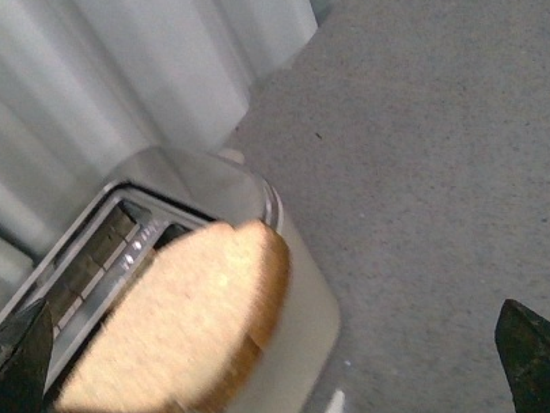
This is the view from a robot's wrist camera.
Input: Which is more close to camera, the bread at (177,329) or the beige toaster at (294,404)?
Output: That would be the bread.
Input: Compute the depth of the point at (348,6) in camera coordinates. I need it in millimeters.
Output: Depth: 716 millimeters.
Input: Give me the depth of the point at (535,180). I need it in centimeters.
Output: The camera is 48.2 centimeters from the point at (535,180).
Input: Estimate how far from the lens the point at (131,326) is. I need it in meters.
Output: Depth: 0.268 meters.
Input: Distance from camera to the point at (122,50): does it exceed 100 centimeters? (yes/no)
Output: no
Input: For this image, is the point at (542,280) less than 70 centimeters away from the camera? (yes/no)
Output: yes
